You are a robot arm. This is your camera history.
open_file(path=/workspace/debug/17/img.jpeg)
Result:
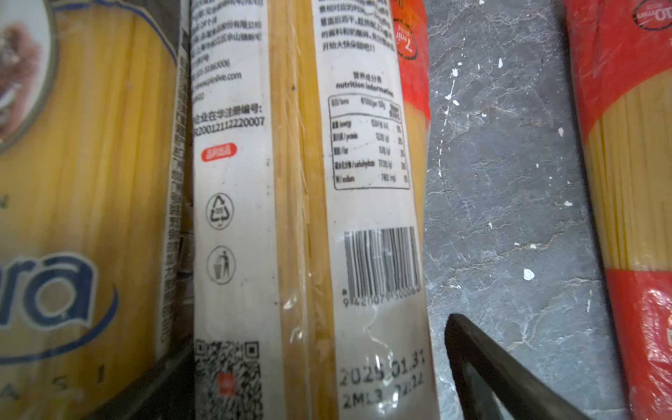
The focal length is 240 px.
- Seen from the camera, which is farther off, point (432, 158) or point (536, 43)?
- Point (536, 43).
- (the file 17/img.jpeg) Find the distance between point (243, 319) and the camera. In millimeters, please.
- 69 millimetres.
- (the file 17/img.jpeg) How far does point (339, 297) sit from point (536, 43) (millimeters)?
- 222 millimetres.
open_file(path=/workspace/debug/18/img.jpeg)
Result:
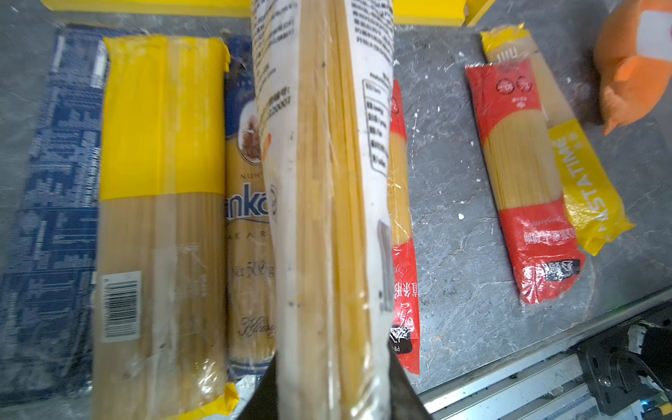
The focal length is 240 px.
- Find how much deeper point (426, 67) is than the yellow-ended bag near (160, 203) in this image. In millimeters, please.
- 158 millimetres.
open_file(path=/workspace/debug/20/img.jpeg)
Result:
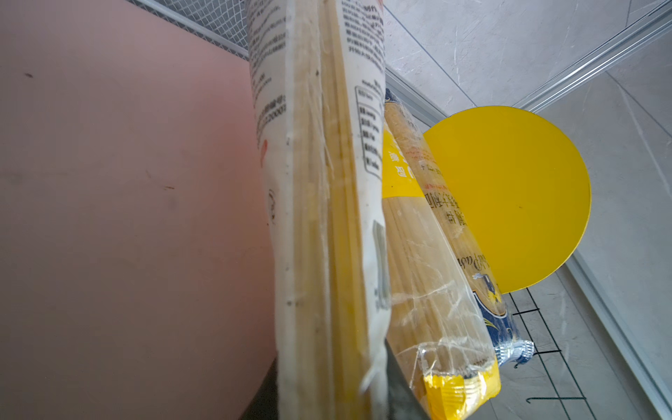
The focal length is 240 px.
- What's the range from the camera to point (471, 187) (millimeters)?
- 265 millimetres.
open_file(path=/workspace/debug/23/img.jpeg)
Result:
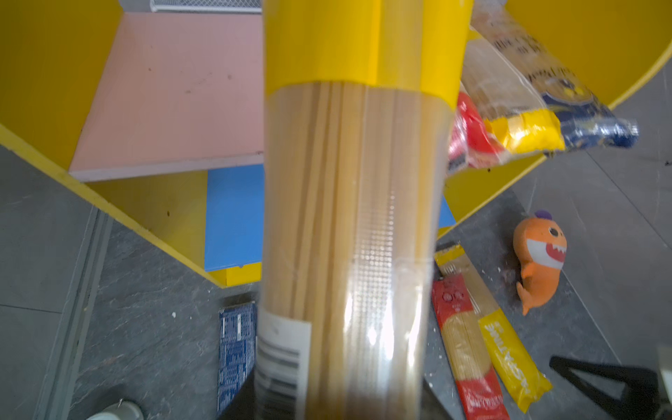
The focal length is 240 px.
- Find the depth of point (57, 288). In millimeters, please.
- 492 millimetres.
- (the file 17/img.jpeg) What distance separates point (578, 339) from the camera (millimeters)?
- 146 millimetres.
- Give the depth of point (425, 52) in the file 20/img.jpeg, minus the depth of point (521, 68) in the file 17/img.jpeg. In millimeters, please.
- 199 millimetres.
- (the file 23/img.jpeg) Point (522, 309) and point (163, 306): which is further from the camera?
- Point (522, 309).
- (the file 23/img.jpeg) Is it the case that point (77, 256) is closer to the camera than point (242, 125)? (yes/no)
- No.
